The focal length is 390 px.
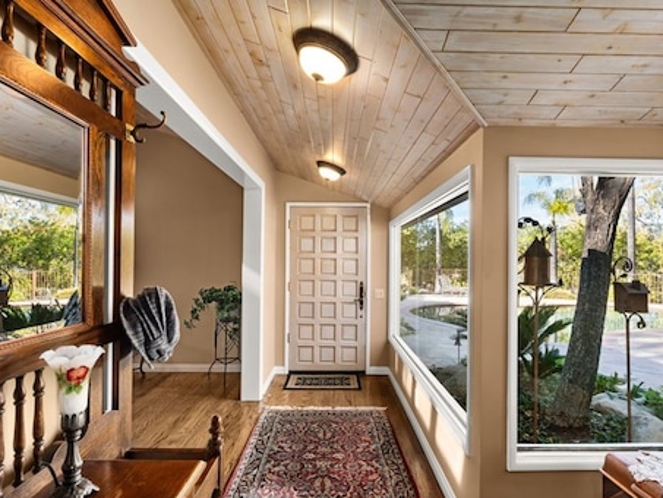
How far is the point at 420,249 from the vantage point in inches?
144

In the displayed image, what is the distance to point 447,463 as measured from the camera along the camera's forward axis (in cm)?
231

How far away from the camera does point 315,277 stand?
4971 millimetres

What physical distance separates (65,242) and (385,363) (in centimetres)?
429

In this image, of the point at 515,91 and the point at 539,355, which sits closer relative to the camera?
the point at 515,91

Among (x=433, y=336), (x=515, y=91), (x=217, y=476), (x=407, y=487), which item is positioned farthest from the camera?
(x=433, y=336)

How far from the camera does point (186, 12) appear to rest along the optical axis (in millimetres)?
1905

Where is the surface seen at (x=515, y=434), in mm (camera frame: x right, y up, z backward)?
(879, -885, -1812)

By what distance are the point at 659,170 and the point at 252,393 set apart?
11.9 ft

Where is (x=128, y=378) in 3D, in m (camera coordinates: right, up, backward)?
(-0.72, -0.46, -1.38)

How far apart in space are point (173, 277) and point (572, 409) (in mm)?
4652

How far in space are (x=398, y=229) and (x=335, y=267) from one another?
0.95 m

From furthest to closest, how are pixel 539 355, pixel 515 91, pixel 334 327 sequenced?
pixel 334 327 → pixel 539 355 → pixel 515 91

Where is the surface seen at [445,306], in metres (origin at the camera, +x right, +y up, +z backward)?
(0.83, -0.42, -2.80)

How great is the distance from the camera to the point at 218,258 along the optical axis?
17.0 ft

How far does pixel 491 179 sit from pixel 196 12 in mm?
1595

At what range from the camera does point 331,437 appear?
303 cm

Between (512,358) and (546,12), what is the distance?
139 centimetres

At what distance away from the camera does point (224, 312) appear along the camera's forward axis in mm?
4445

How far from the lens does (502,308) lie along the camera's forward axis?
1.84m

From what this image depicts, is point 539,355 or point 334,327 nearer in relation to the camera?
point 539,355

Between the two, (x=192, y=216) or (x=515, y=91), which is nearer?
(x=515, y=91)

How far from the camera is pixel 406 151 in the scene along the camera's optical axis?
2712 mm
